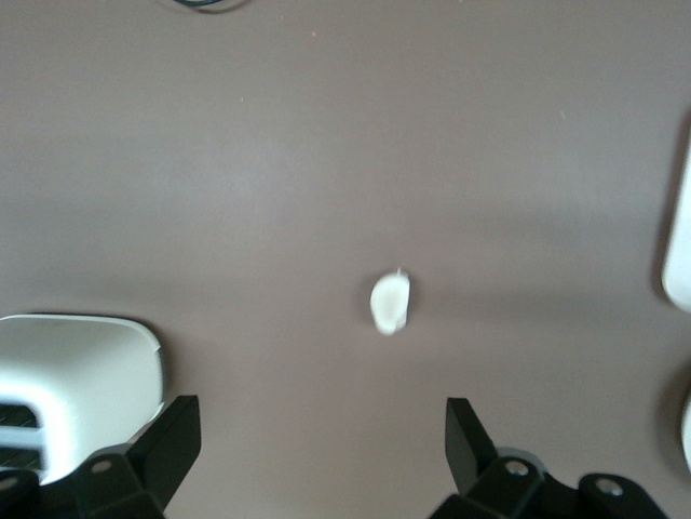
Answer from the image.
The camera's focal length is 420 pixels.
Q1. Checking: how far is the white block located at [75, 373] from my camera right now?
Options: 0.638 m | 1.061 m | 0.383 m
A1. 0.383 m

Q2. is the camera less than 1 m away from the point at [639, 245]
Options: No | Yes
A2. Yes

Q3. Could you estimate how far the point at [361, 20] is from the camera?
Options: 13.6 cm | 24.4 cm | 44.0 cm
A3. 44.0 cm

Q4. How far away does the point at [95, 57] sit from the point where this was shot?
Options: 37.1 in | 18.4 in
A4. 18.4 in

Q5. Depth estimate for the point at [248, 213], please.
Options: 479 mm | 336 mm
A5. 479 mm

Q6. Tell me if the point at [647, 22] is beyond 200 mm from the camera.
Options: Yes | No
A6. Yes

